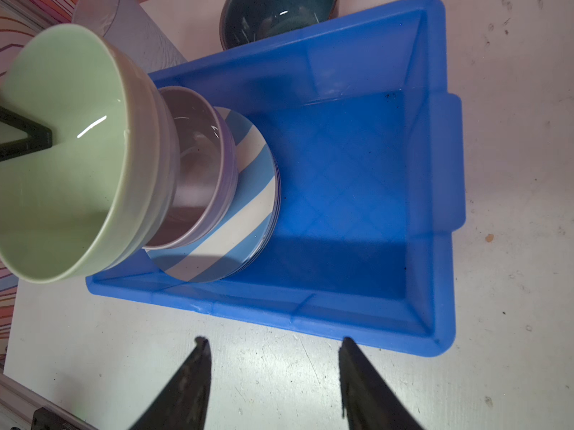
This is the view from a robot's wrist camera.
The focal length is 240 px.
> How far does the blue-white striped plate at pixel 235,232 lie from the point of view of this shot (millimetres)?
273
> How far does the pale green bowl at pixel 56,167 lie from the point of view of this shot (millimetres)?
199
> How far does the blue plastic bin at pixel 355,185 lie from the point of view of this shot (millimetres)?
277
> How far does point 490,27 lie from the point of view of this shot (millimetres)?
257
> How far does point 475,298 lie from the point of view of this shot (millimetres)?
235
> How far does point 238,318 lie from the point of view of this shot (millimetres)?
203
